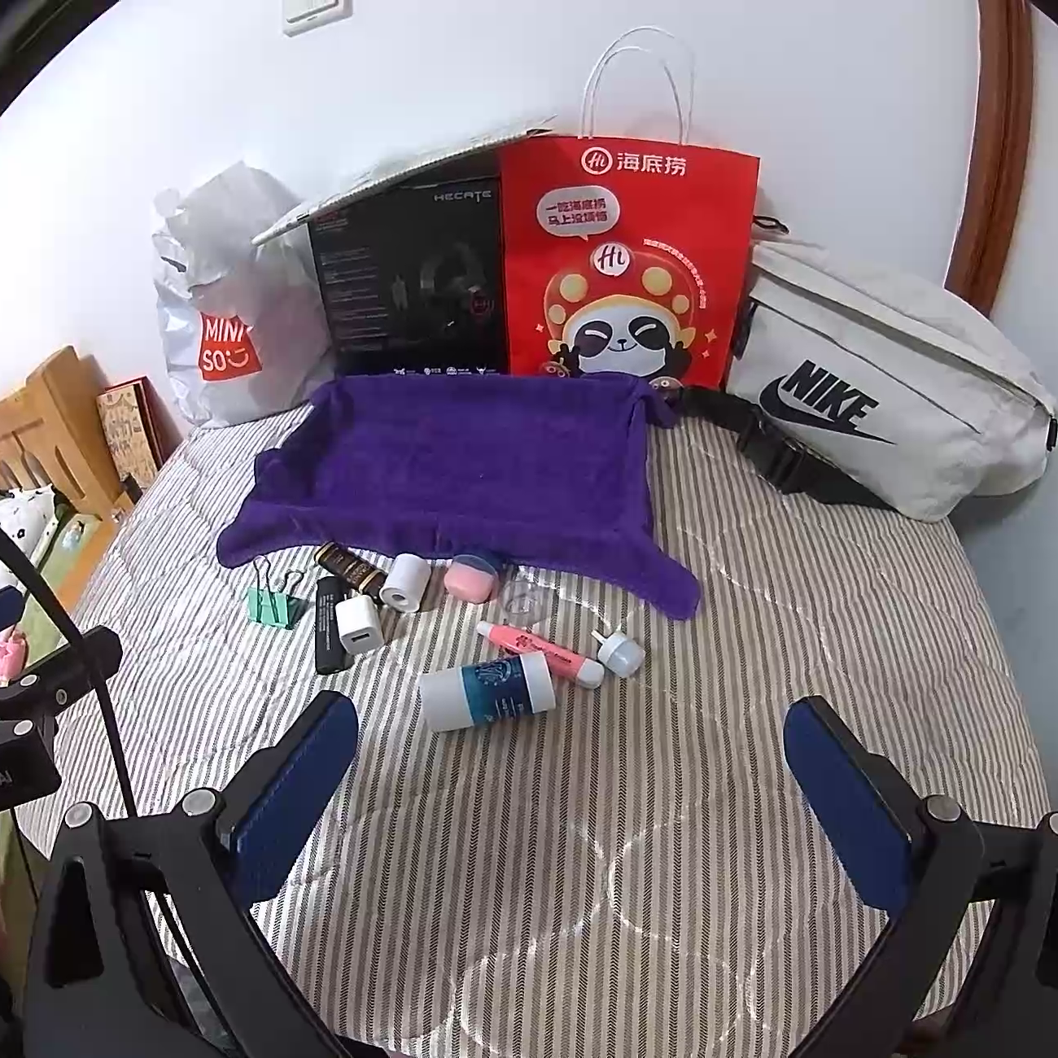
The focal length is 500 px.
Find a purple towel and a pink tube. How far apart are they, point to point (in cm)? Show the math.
Purple towel: pixel (531, 472), depth ≈ 42.7 cm
Pink tube: pixel (563, 662), depth ≈ 30.5 cm
Gap in the image plane ≈ 14.1 cm
Depth gap = 42.7 − 30.5 = 12.2 cm
Total distance = √(gap in the image plane² + depth gap²) = √(14.1² + 12.2²) = 18.6 cm
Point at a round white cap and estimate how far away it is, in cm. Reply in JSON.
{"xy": [622, 655], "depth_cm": 29.8}
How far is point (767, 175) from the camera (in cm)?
39.3
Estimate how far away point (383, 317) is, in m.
0.470
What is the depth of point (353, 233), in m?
0.393
